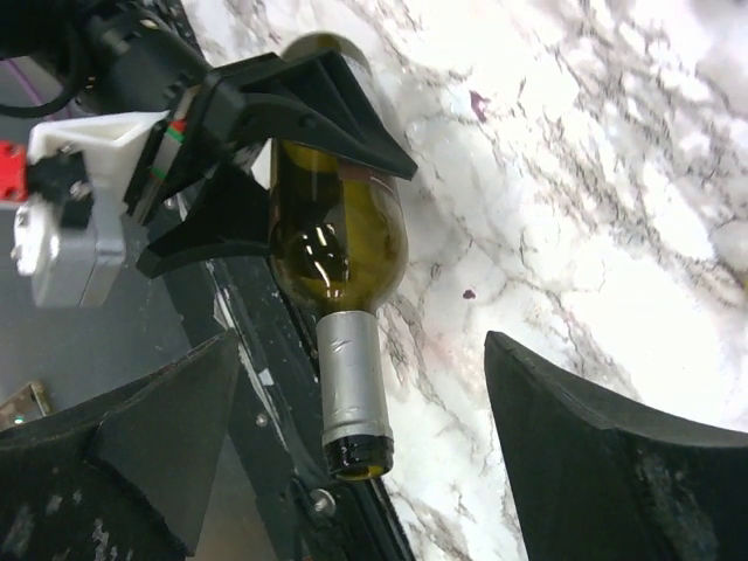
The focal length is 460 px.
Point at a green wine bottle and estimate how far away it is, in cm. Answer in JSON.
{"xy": [339, 240], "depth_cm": 21.4}
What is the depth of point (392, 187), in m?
0.248
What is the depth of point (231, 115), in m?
0.169
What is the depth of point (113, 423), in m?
0.081
